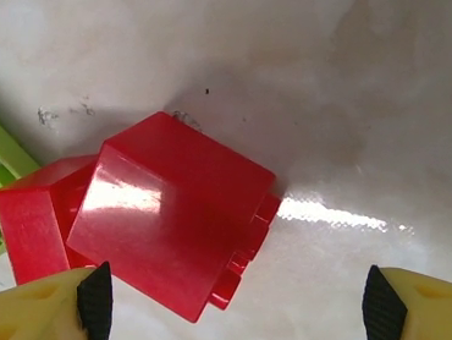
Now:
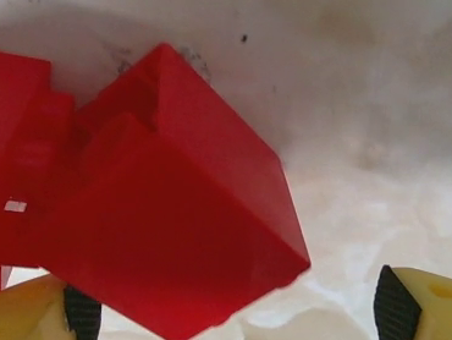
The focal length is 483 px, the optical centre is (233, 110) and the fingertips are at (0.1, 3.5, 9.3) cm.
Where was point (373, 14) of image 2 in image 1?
[281, 39]
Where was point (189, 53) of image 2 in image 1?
[181, 114]
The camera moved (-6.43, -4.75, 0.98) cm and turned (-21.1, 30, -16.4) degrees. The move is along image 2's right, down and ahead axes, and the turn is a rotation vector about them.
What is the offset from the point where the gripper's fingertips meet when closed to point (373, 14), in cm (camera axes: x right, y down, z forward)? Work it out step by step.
In image 1: (281, 39)
Lens distortion: small
Without the rotation = (281, 39) rotated by (21.1, -30, 16.4) degrees = (58, -201)
Parallax in x = 58 − 373 = -315 px
Pixels from centre = 58 − 233 = -175 px
Depth = (focal length × move right − pixels from centre × move ahead) ÷ parallax = (483 × (-6.43) − (-175) × 0.98) ÷ (-315) = (-3105.69 − (-171.5)) ÷ (-315) = -2934.19 ÷ (-315) = 9.3 cm
Right of the camera = (x − centre x) × depth ÷ focal length = (373 − 233) × 9.3 ÷ 483 = 2.7 cm
Down from the camera = (y − centre y) × depth ÷ focal length = (14 − 110) × 9.3 ÷ 483 = -1.8 cm
Offset = (right, down, depth) − fingertips = (2.7, -1.8, 9.3) − (0.1, 3.5, 9.3) = (2.6, -5.3, 0.0) cm
Would the fingertips close on that exact spot? no
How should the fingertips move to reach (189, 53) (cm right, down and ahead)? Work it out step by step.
In image 1: (181, 114)
Lens distortion: small
Without the rotation = (181, 114) rotated by (21.1, -30, 16.4) degrees = (-105, -162)
Parallax in x = -105 − 189 = -294 px
Pixels from centre = -105 − 233 = -338 px
Depth = (focal length × move right − pixels from centre × move ahead) ÷ parallax = (483 × (-6.43) − (-338) × 0.98) ÷ (-294) = (-3105.69 − (-331.24)) ÷ (-294) = -2774.45 ÷ (-294) = 9.4 cm
Right of the camera = (x − centre x) × depth ÷ focal length = (189 − 233) × 9.4 ÷ 483 = -0.9 cm
Down from the camera = (y − centre y) × depth ÷ focal length = (53 − 110) × 9.4 ÷ 483 = -1.1 cm
Offset = (right, down, depth) − fingertips = (-0.9, -1.1, 9.4) − (0.1, 3.5, 9.3) = (-1.0, -4.6, 0.1) cm
Would the fingertips close on that exact spot? no
